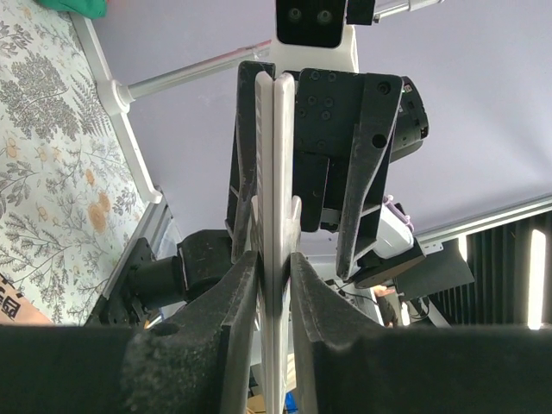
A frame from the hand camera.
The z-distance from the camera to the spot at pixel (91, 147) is 0.510 m.
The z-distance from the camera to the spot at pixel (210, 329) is 0.072 m.
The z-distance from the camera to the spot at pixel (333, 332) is 0.072 m.
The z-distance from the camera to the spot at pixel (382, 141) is 0.206 m.
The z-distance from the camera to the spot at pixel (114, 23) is 0.651 m.
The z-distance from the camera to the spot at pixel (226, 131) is 0.748 m.
